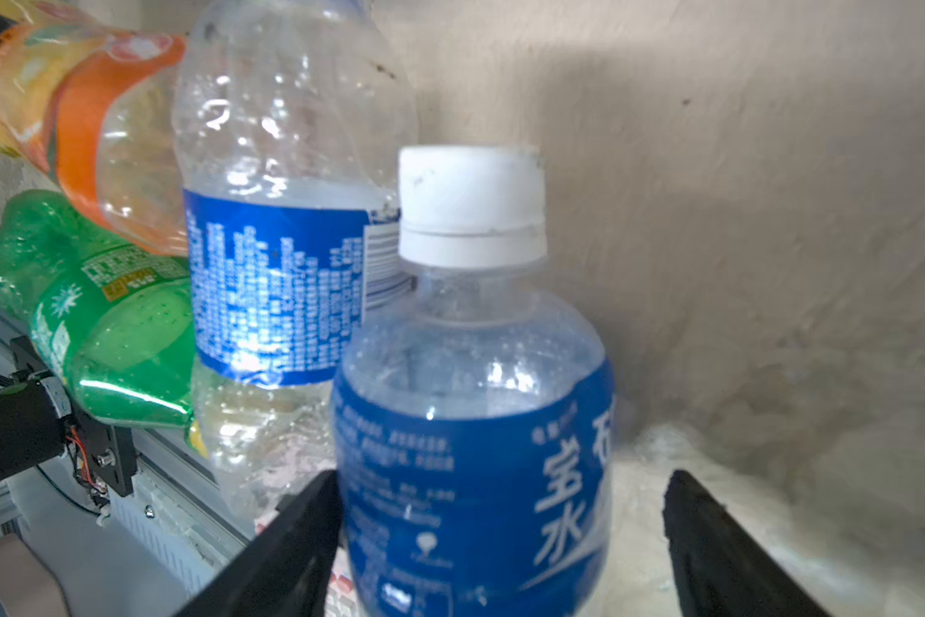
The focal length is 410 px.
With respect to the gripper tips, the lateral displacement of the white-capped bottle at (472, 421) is 0.6 centimetres left.
